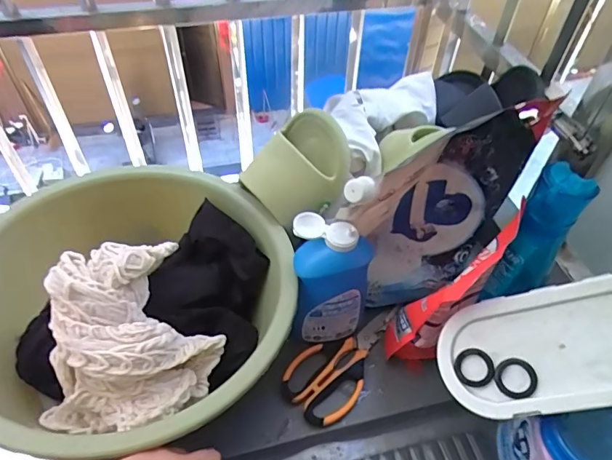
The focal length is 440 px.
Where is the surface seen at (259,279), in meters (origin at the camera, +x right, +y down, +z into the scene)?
(-0.055, 0.059, 0.530)

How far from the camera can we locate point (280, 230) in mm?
517

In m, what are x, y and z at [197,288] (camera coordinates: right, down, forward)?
(-0.127, 0.069, 0.521)

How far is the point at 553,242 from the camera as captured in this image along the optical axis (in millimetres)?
462

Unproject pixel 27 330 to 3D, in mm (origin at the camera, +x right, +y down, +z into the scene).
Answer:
(-303, 110, 484)

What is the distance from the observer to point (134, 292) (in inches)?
17.89

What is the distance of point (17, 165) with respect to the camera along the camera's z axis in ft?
3.226

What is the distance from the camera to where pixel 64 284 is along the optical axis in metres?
0.398

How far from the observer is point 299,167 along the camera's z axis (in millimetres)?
508

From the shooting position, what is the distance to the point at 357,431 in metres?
0.508

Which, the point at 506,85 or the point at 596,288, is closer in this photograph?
the point at 596,288

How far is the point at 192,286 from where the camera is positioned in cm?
52.2

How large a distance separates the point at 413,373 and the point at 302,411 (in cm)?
14.4

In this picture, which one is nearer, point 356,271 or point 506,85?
point 356,271

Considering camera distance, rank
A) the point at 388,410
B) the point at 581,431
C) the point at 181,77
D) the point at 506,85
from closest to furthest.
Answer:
the point at 581,431 → the point at 388,410 → the point at 506,85 → the point at 181,77

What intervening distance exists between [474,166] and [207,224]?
32.4 centimetres

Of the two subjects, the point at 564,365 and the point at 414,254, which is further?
the point at 414,254

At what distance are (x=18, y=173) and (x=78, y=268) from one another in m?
0.744

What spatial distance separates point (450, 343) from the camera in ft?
1.421

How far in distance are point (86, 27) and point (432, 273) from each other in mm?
652

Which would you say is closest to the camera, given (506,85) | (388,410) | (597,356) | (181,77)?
(597,356)

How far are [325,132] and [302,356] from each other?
26.9 cm

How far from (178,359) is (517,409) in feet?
1.040
